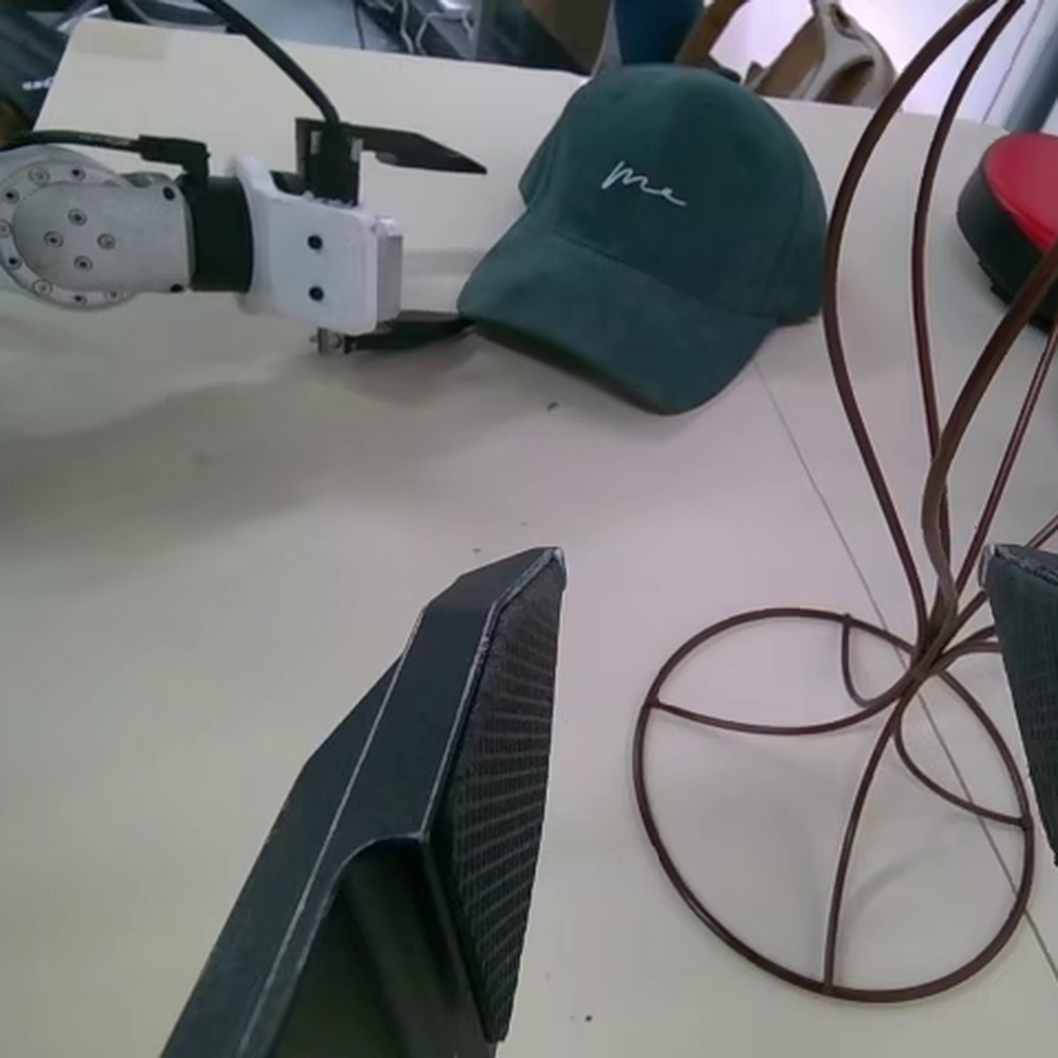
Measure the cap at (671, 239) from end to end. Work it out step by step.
True size ~ 18.8 cm
Edges: (530, 166), (814, 313)
Apparent size = sqrt((814 - 530)**2 + (313 - 166)**2) = 320 px
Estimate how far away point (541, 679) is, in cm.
8.8
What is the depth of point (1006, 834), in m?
0.33
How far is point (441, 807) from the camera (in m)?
0.06
